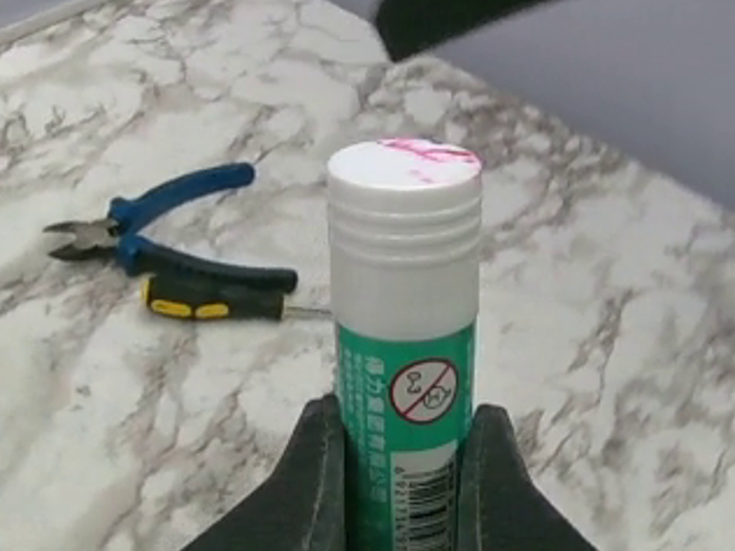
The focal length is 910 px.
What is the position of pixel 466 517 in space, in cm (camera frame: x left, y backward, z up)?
(-1.1, -9.6, -2.6)

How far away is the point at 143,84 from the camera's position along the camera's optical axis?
730 millimetres

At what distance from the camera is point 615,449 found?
0.540 meters

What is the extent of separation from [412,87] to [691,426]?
0.382 m

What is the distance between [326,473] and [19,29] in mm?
730

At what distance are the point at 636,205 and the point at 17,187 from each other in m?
0.456

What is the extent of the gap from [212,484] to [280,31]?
46.5 centimetres

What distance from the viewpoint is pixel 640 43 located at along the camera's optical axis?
744mm

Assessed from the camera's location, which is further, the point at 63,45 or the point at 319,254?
the point at 63,45

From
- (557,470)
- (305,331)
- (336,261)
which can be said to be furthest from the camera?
(305,331)

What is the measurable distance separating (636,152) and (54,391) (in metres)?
0.527

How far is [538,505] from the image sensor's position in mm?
97

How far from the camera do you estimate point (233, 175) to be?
2.135 feet

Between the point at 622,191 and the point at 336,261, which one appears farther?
the point at 622,191

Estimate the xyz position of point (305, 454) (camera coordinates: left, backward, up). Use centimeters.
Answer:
(0.8, -11.9, -2.3)

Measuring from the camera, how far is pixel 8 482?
1.547 ft

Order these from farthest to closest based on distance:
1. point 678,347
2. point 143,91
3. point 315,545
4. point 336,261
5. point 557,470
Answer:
point 143,91, point 678,347, point 557,470, point 336,261, point 315,545

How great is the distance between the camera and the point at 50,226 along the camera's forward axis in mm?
581

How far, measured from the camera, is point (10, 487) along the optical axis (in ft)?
1.541

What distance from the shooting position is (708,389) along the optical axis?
1.932 feet

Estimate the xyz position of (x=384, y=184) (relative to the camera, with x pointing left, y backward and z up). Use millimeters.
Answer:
(-2, -111, 11)

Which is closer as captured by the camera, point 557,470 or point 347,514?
point 347,514

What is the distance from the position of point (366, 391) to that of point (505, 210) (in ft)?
1.909
